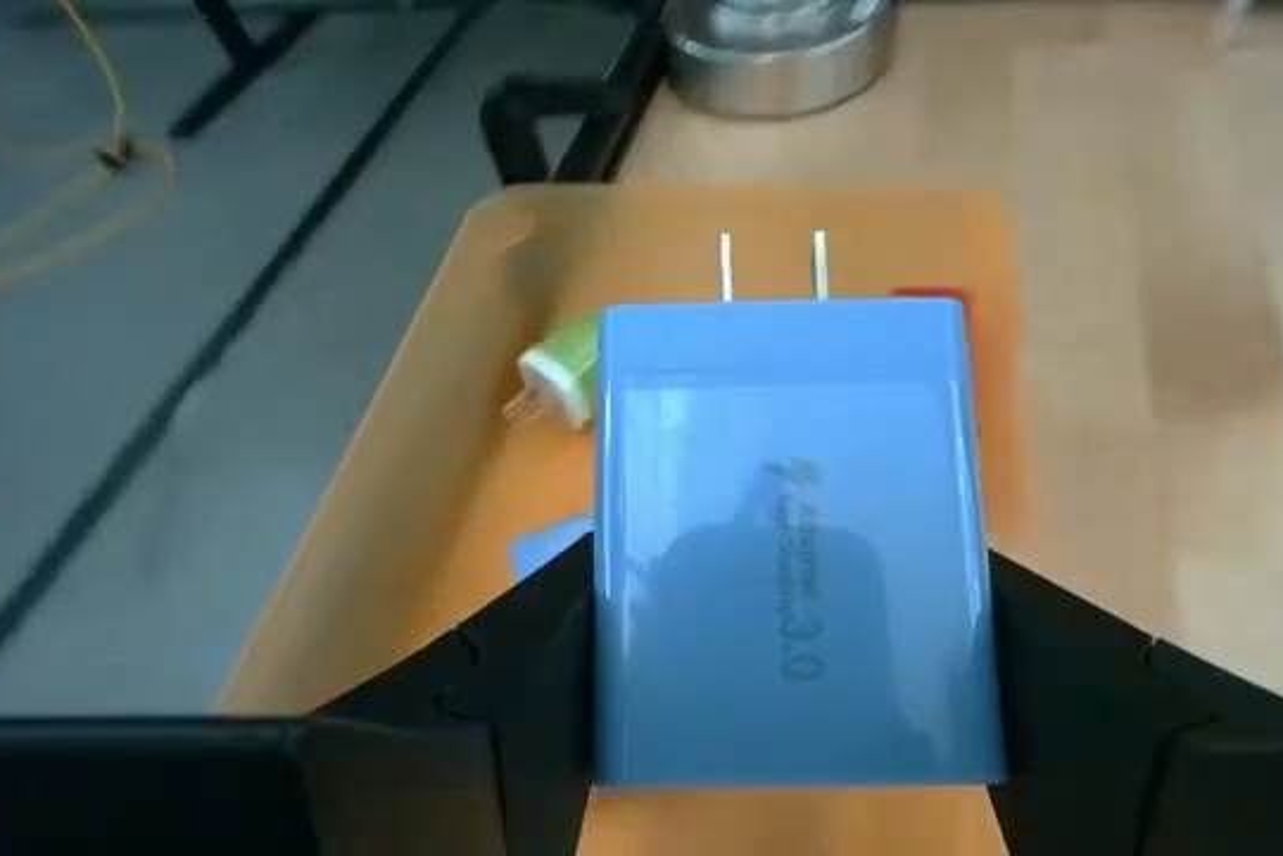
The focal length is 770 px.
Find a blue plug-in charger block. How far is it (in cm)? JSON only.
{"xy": [799, 674], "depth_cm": 8.2}
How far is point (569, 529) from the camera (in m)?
0.239
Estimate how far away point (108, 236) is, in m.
1.999
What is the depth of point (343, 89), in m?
2.306
